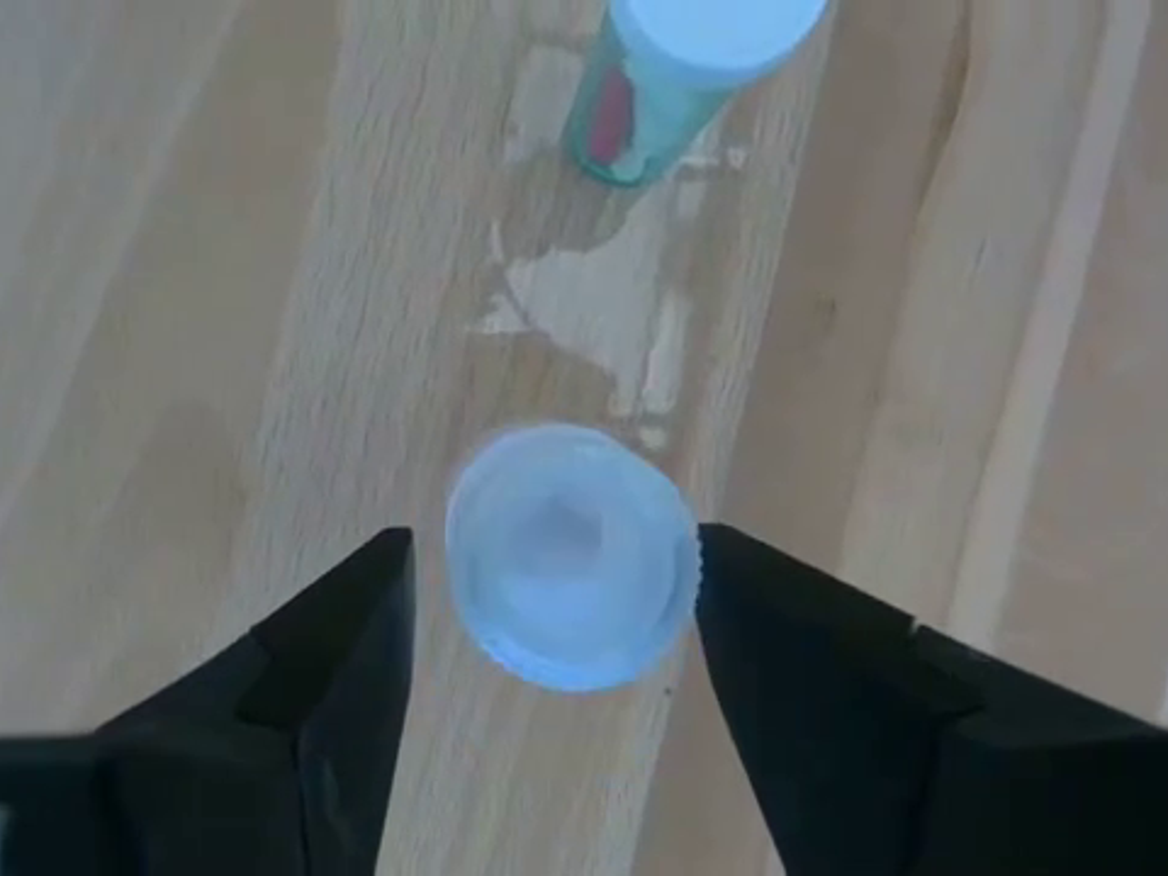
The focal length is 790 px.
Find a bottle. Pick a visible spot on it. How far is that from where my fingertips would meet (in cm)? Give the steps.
Where the fingertips would meet: pixel (560, 565), depth ≈ 10.9 cm
Bottle: pixel (573, 534), depth ≈ 9.8 cm
Ahead = object depth − fingertip depth = 9.8 − 10.9 = -1.1 cm
Right of the fingertips ≈ 0.0 cm
Down from the fingertips ≈ -0.6 cm
Straight-line distance = √(ahead² + right² + down²) = √((-1.1)² + 0.0² + (-0.6)²) = 1.3 cm
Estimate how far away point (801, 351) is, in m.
0.202
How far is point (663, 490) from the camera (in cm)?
9.9
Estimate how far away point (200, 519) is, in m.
0.158
